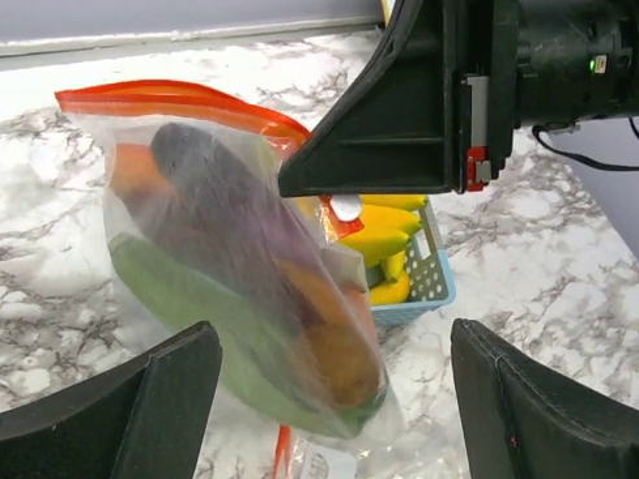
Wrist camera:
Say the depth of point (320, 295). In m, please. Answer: around 0.258 meters
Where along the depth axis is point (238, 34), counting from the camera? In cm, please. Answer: around 74.0 centimeters
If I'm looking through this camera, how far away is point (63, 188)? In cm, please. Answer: around 54.6 centimeters
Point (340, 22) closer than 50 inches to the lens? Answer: yes
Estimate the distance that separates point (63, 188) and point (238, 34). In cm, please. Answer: around 33.8 centimeters
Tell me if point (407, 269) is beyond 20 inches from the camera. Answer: yes
